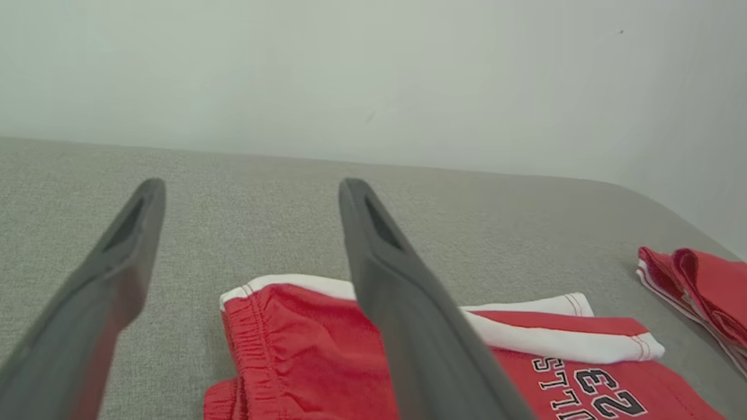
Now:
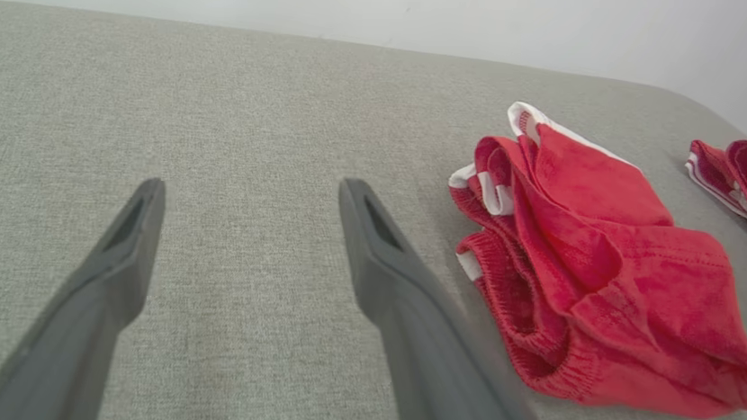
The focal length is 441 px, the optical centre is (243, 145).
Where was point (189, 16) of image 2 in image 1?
[159, 133]
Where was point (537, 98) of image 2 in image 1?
[492, 209]
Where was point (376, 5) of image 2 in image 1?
[336, 118]
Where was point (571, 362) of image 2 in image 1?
out of view
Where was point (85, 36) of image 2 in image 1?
[55, 171]
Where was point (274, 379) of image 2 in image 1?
out of view
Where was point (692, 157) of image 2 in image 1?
[641, 264]
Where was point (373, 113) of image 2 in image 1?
[334, 242]
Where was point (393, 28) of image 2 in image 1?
[354, 137]
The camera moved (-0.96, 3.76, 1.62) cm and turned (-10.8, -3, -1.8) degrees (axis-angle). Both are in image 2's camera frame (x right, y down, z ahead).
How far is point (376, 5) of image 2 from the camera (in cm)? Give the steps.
In image 1: (336, 118)
Lens distortion: small
Corrected for the turn = (336, 118) rotated by (10.8, 3, 1.8) degrees = (366, 35)
Parallax in y = 35 − 5 = 30 px
Pixels from centre = 35 − 145 = -110 px
Depth = (focal length × move down − pixels from centre × move ahead) / parallax = (441 × 3.76 − (-110) × 1.62) / 30 = (1658.16 − (-178.2)) / 30 = 1836.36 / 30 = 61.2 cm
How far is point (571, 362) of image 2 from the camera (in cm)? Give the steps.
In image 1: out of view, so can't triangulate
Estimated depth ≈ 18.3 cm
